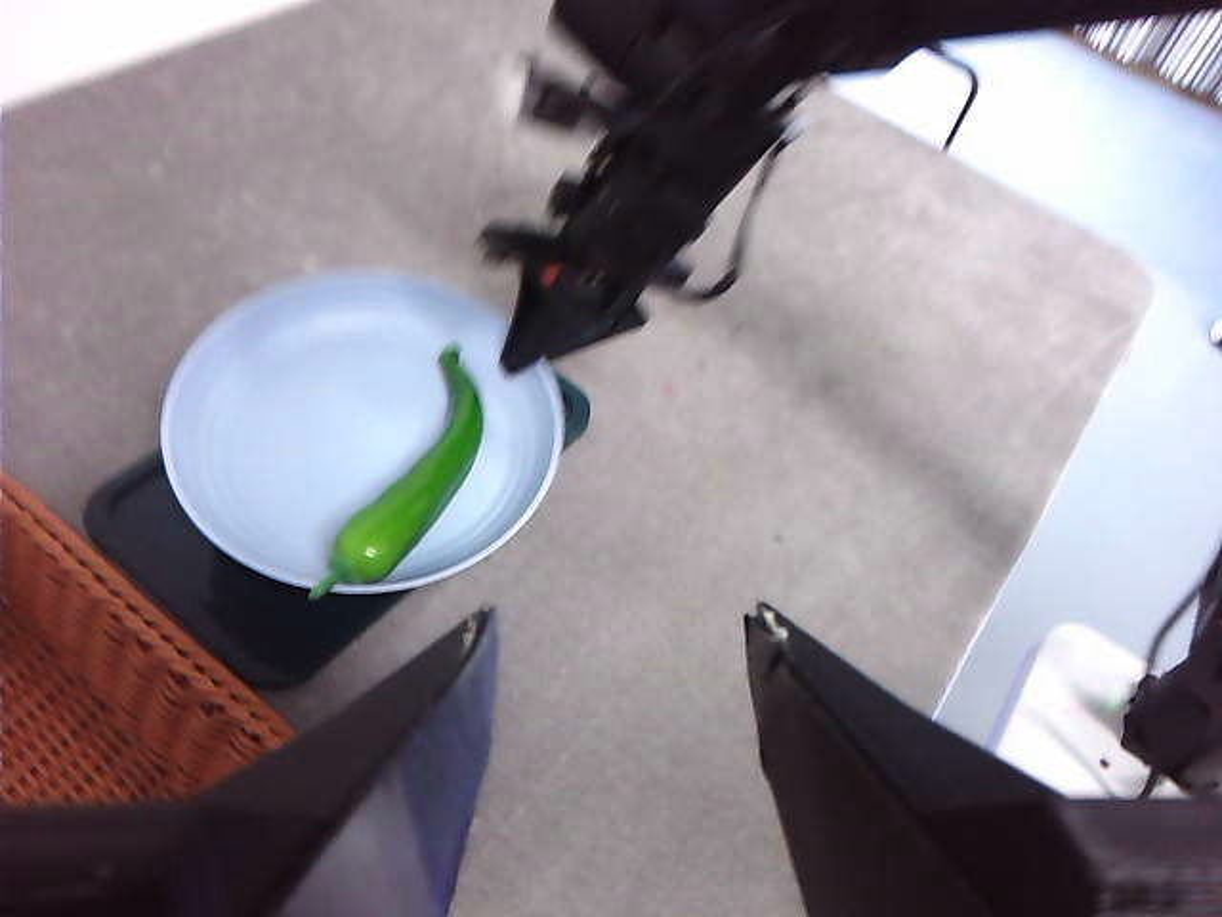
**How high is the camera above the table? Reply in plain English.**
The camera is 44.1 cm above the table.

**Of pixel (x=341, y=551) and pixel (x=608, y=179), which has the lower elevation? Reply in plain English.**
The one that's lower is pixel (x=341, y=551).

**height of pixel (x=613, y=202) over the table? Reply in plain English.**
Pixel (x=613, y=202) is 20.5 cm above the table.

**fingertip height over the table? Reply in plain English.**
To bring its tips level with the table, the hand must descend 32.1 cm.

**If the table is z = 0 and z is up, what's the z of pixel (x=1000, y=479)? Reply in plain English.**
Pixel (x=1000, y=479) is 0.0 cm above the table.

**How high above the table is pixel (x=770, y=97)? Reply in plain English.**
Relative to the table, the height of pixel (x=770, y=97) is 25.8 cm.

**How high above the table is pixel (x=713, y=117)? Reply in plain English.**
Measured up from the table, pixel (x=713, y=117) is at 24.7 cm.

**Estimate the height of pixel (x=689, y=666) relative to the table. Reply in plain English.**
Measured up from the table, pixel (x=689, y=666) is at 0.0 cm.

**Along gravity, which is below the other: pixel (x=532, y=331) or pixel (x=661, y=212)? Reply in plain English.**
Of pixel (x=532, y=331) and pixel (x=661, y=212), pixel (x=532, y=331) is lower.

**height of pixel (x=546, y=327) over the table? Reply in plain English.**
Relative to the table, the height of pixel (x=546, y=327) is 13.1 cm.

